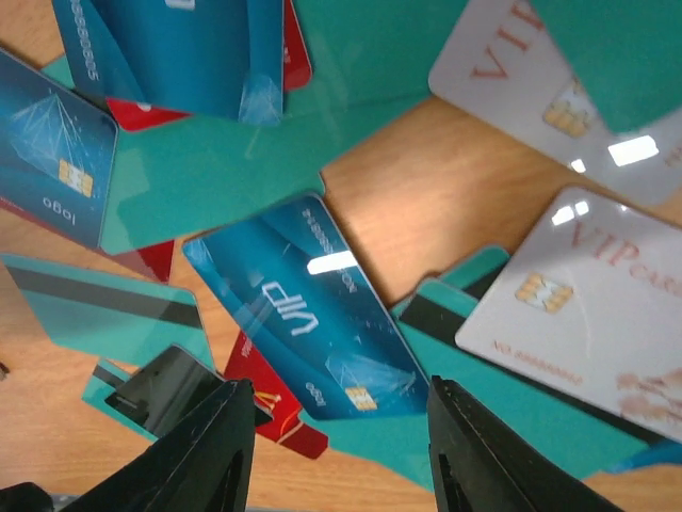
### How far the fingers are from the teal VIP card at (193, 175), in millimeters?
70 millimeters

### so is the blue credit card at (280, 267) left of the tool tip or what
yes

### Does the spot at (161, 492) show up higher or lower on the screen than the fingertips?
lower

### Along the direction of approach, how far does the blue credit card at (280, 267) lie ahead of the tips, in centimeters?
4 centimeters

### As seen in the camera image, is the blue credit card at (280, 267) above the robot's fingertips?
yes

